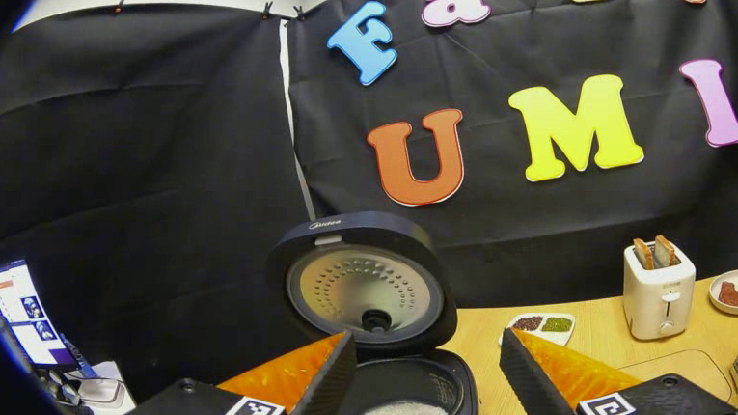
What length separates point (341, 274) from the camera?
13.92 inches

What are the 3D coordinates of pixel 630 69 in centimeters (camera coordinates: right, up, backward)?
(63.2, 40.3, -48.8)

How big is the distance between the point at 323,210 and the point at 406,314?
28.57 inches

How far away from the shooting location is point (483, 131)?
745 millimetres

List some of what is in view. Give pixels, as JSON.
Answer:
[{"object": "monitor", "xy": [17, 315]}]

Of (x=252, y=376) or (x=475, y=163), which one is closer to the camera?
(x=252, y=376)

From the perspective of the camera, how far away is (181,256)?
0.773m

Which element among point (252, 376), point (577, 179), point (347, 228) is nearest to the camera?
point (252, 376)

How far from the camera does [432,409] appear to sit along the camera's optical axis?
1.064 ft

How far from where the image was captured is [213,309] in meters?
0.809

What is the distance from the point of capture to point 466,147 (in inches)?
30.42

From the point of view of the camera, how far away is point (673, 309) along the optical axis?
10.83 inches

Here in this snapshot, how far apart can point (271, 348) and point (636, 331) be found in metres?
1.010

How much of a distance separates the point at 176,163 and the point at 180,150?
0.048m

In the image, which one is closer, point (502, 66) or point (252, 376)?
point (252, 376)

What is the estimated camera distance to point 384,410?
0.349 m

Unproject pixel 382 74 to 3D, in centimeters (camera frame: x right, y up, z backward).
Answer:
(2.6, 47.8, -90.1)

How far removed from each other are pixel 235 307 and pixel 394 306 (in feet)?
2.302
